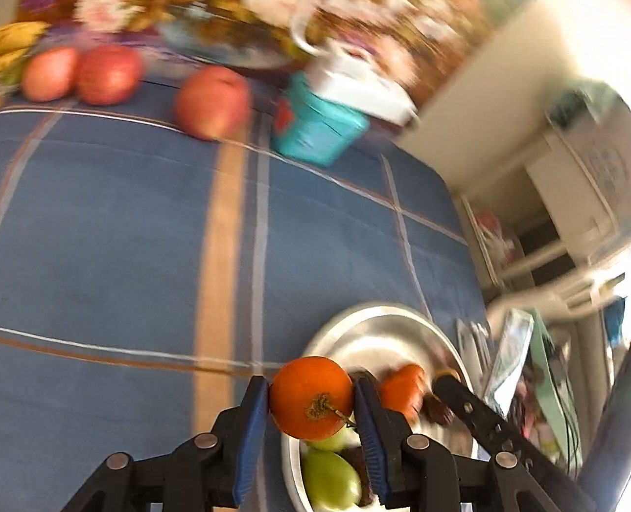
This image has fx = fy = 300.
How far do you reckon the surface at (180, 308) is from the steel bowl at (381, 318)?
A. 37 mm B. 165 mm C. 78 mm D. 350 mm
B
How far away does the surface at (195, 172) sit from the point where this was shot?
A. 246 mm B. 114 mm
A
I'd like to know which is nearer the camera: the blue checked cloth at (107, 235) or the teal box at (315, 127).
A. the teal box B. the blue checked cloth
B
I want to know how far the steel bowl at (381, 318) is from the camera.
A. 127 mm B. 255 mm
B
Tell me which of the orange tangerine at (311, 396) and the surface at (213, 267) sits nearer to the lens.
A. the surface at (213, 267) B. the orange tangerine at (311, 396)
B
Estimate the distance that separates the blue checked cloth at (107, 235) and the teal box at (315, 127).
A. 219 mm B. 119 mm C. 739 mm D. 403 mm
A
Estimate depth: the surface at (224, 239).
A. 333 mm B. 695 mm C. 230 mm D. 481 mm
C
Looking at this photo, is the surface at (424, 332) farther from the camera than the surface at (210, 350)?
A. No B. Yes
B
